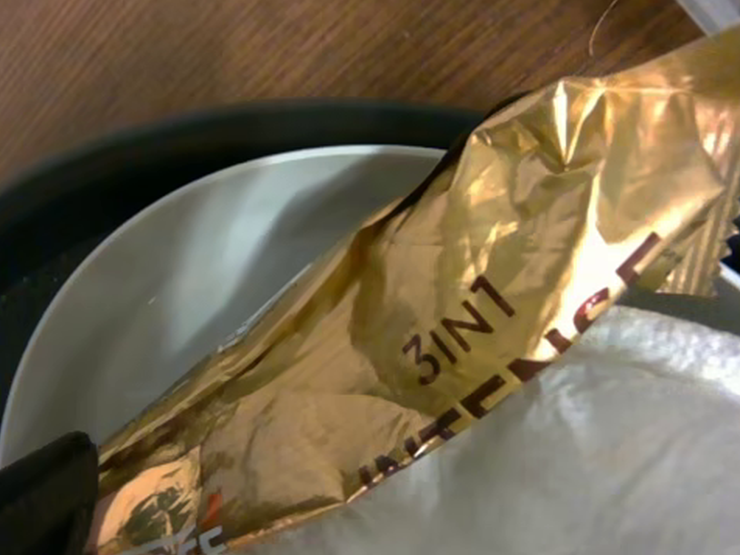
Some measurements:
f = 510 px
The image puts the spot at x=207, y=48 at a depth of 126 mm.
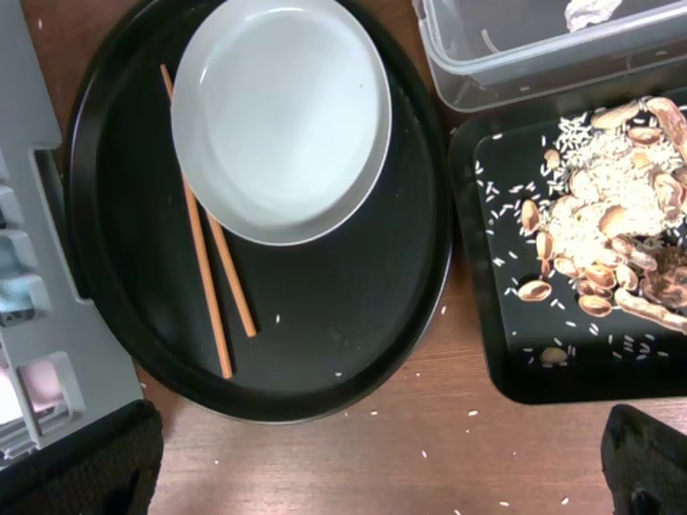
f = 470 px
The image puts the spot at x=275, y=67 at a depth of 363 mm.
